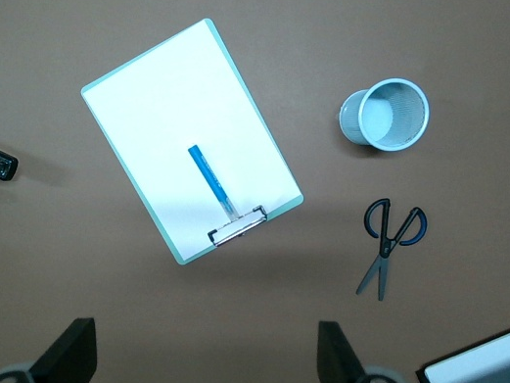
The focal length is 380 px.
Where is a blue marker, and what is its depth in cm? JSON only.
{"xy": [195, 151], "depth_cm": 56.5}
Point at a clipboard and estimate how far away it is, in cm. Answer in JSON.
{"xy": [179, 97], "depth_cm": 56.3}
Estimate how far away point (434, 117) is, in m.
0.566
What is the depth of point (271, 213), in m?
0.585
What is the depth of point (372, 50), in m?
0.554
